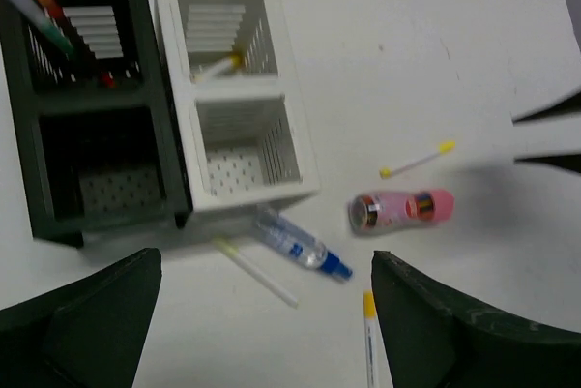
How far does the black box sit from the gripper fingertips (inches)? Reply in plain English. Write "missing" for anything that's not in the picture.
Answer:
8.2 inches, roughly.
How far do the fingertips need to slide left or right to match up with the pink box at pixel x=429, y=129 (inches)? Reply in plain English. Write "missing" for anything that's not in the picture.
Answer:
missing
